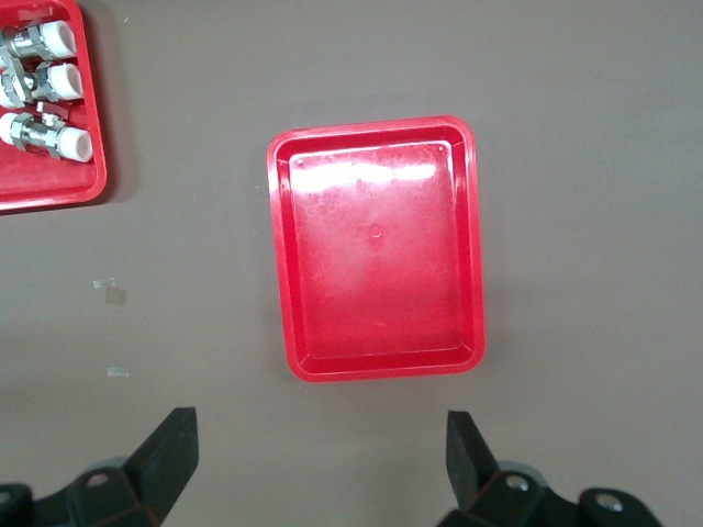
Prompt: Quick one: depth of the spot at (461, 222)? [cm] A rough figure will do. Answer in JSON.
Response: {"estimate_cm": 56}

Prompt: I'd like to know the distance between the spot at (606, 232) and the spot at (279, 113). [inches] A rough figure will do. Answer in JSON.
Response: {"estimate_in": 18}

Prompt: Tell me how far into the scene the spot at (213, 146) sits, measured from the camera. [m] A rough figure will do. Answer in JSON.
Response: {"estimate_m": 0.57}

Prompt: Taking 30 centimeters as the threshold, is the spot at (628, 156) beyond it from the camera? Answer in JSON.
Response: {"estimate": true}

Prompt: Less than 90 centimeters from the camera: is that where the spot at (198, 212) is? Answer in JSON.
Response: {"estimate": true}

